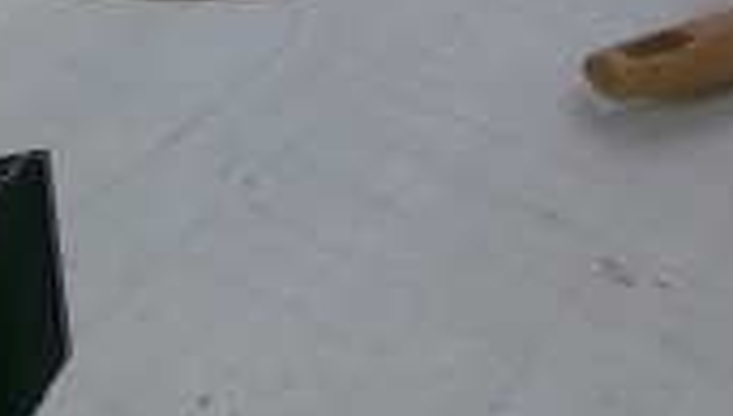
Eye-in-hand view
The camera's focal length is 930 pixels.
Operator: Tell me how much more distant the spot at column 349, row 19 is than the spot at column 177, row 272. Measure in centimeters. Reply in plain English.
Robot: Depth difference is 7.7 cm.
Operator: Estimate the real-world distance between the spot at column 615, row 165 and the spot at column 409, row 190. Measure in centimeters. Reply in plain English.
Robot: Around 5.6 cm, point to point.
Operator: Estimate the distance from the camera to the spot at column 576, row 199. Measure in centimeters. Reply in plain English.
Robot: I'd estimate 22.9 cm.
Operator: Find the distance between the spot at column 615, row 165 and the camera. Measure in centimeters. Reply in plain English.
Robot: It's about 24.0 cm away.
